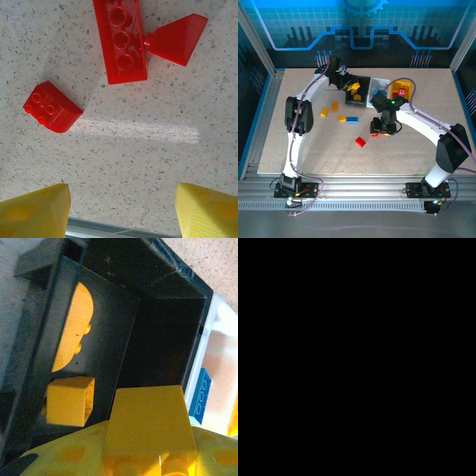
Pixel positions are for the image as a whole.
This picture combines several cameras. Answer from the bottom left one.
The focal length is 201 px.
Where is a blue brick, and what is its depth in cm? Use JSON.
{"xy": [201, 392], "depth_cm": 24.2}
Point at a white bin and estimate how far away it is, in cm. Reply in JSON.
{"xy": [226, 356], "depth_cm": 26.0}
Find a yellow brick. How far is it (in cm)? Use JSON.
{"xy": [149, 418], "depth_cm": 7.8}
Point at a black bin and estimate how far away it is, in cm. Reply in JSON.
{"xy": [159, 331], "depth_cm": 18.3}
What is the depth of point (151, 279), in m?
0.149
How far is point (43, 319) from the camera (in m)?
0.080
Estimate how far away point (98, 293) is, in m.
0.174
